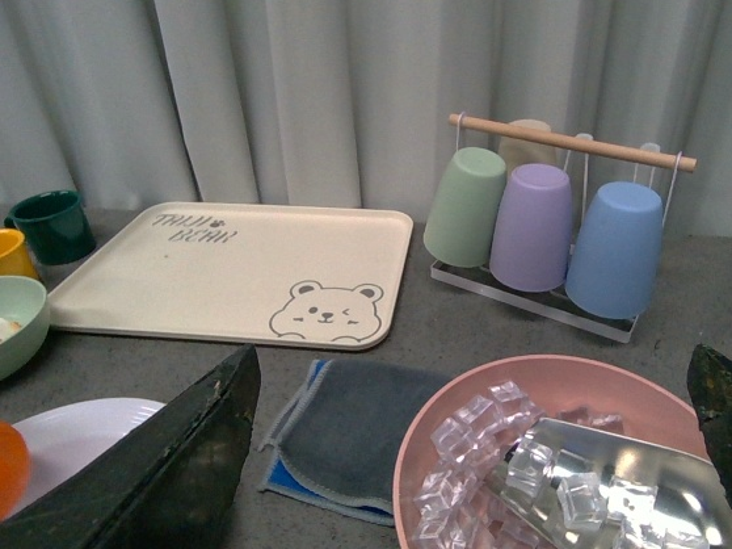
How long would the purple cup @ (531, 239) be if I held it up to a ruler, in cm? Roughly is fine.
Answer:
I make the purple cup @ (531, 239) about 12 cm.
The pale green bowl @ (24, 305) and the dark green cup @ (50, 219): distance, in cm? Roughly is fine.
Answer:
About 14 cm, straight-line.
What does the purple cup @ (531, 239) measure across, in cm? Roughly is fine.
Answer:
Looks like 7 cm.
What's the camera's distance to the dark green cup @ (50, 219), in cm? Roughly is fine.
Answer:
Roughly 62 cm.
